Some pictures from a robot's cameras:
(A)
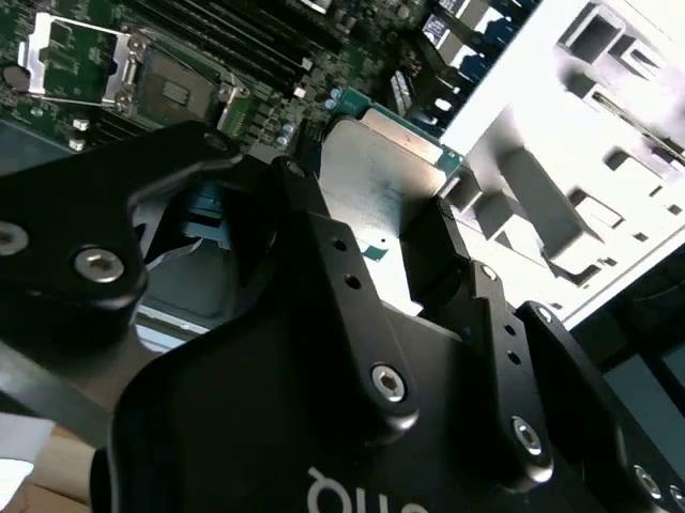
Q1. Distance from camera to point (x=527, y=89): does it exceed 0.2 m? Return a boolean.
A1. True

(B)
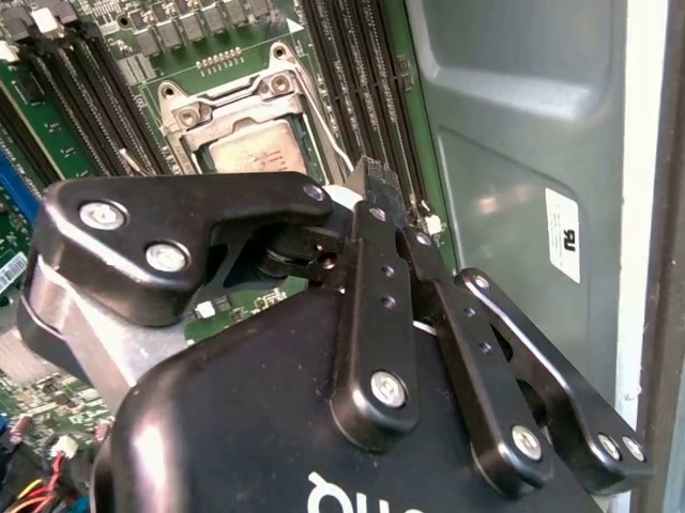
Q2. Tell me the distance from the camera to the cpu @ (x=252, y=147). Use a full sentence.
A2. Seen from the camera, the cpu @ (x=252, y=147) lies at a depth of 0.215 m.

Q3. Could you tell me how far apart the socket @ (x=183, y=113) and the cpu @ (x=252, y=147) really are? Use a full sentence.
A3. Measured point to point, the socket @ (x=183, y=113) and the cpu @ (x=252, y=147) are 0.036 m apart.

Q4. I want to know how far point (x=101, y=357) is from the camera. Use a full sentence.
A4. The distance between the lens and point (x=101, y=357) is 0.070 m.

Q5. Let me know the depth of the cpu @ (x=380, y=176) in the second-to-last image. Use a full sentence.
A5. The cpu @ (x=380, y=176) in the second-to-last image appears at a camera distance of 0.148 m.

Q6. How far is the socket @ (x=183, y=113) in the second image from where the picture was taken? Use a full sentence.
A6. From the lens, the socket @ (x=183, y=113) in the second image is about 0.203 m away.

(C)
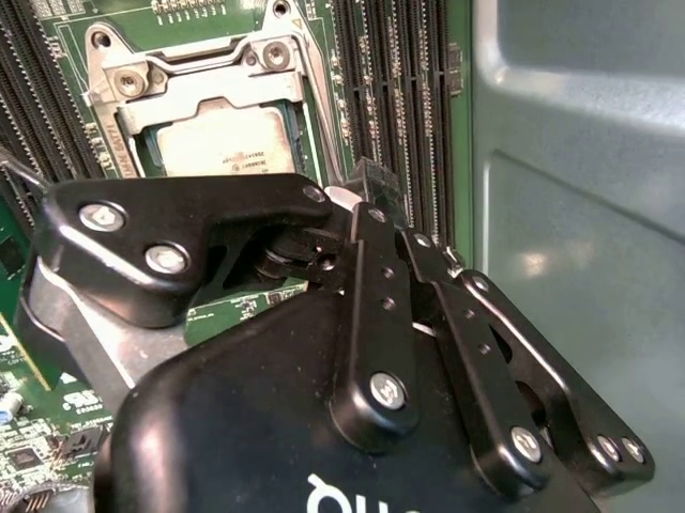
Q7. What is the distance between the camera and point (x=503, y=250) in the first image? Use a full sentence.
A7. Measured from the camera, point (x=503, y=250) in the first image is 0.461 m away.

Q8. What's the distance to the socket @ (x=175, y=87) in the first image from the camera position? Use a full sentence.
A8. Along the camera's viewing axis, the socket @ (x=175, y=87) in the first image is 0.343 m out.

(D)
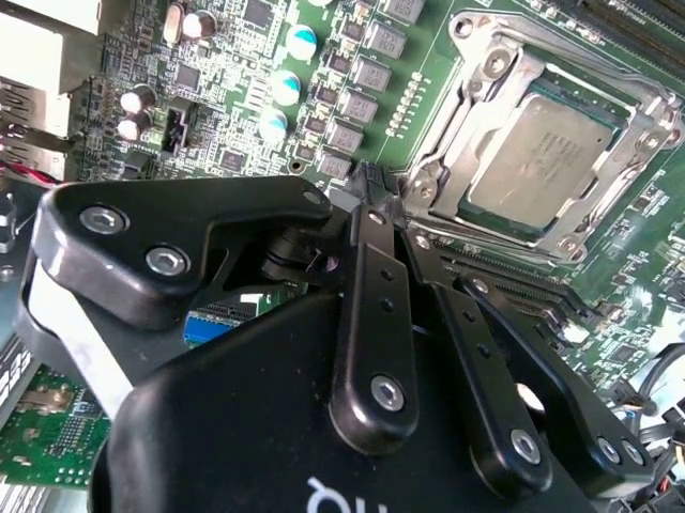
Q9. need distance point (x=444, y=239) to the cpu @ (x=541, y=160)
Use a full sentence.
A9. The straight-line distance between point (x=444, y=239) and the cpu @ (x=541, y=160) is 0.047 m.

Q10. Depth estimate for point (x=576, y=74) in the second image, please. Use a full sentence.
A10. In camera coordinates, point (x=576, y=74) in the second image has a depth of 0.115 m.

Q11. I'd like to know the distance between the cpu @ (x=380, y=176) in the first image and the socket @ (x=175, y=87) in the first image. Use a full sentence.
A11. In the real scene, the cpu @ (x=380, y=176) in the first image and the socket @ (x=175, y=87) in the first image are separated by 0.268 m, point to point.

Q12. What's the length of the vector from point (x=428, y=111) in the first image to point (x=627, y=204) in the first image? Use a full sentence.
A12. Going straight from point (x=428, y=111) in the first image to point (x=627, y=204) in the first image covers 0.290 m.

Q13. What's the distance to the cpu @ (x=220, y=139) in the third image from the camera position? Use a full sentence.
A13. The range from the camera to the cpu @ (x=220, y=139) in the third image is 0.144 m.

